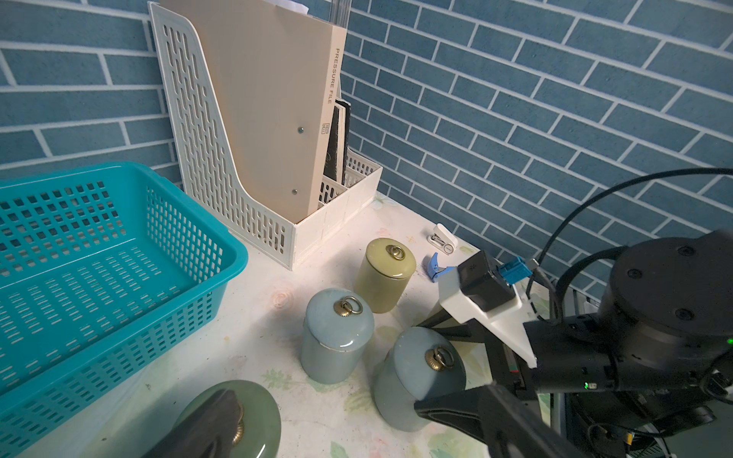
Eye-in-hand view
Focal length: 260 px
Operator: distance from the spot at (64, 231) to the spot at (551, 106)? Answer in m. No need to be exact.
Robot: 0.82
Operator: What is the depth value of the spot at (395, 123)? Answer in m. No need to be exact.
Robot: 0.68
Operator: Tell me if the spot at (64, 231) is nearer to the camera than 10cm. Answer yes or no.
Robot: No
